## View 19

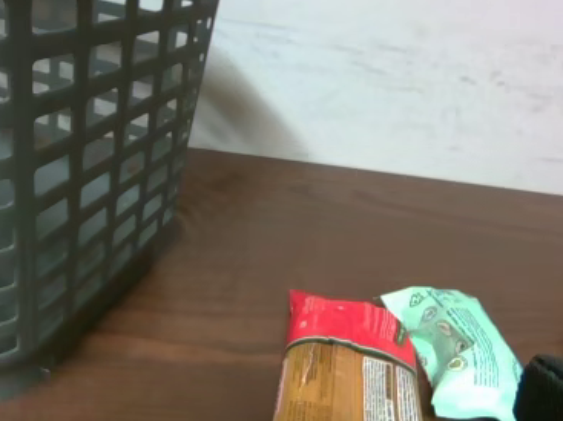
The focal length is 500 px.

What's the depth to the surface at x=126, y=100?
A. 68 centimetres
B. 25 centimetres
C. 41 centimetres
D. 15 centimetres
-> B.
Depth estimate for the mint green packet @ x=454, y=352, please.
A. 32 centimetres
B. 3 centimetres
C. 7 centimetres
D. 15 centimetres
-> A.
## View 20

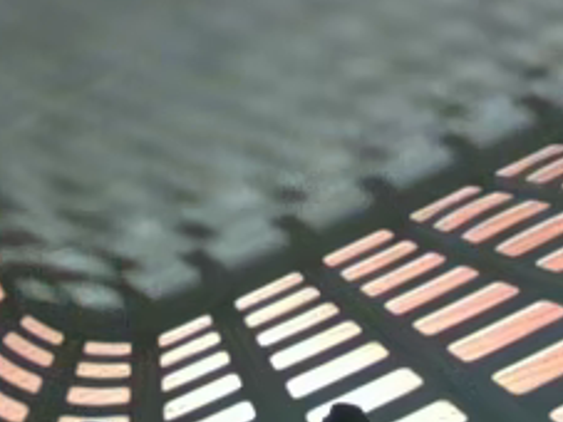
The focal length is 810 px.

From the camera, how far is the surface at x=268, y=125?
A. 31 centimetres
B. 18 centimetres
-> A.
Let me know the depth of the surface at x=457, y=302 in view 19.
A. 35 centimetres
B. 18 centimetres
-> A.
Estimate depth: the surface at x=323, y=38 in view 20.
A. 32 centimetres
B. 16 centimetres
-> A.
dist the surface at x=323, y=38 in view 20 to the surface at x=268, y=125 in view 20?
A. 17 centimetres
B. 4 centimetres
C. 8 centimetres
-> B.
